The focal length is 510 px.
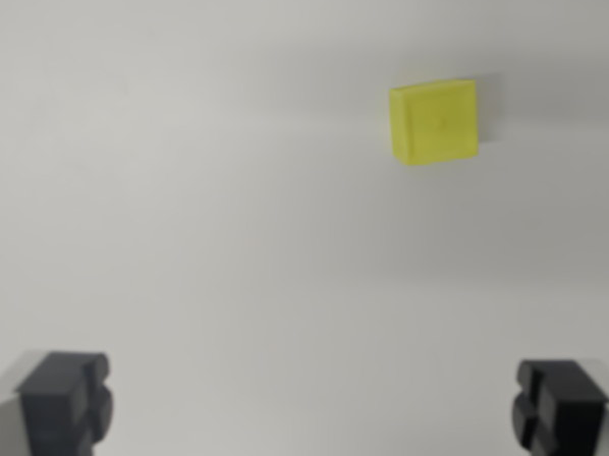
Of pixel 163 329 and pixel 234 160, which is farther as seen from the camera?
pixel 163 329

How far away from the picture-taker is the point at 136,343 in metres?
0.49

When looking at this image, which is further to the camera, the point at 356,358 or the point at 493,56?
the point at 356,358

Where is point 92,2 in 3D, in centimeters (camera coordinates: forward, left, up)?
(40.5, 16.3, 17.4)

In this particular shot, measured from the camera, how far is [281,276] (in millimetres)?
467

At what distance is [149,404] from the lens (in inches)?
19.94

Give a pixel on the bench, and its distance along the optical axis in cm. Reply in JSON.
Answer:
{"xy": [208, 210], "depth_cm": 45.0}

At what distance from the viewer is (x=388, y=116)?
426 millimetres

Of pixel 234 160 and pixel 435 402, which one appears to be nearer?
pixel 234 160

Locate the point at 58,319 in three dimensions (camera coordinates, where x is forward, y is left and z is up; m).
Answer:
(0.481, 0.225, -0.084)

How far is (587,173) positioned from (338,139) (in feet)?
0.70

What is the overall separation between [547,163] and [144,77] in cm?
34.1

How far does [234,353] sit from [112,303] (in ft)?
0.40

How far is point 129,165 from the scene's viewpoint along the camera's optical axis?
440mm

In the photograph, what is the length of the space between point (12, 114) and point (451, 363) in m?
0.44

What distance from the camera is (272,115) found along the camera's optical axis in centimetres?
42.6

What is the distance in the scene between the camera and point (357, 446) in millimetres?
521

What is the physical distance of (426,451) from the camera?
523 mm
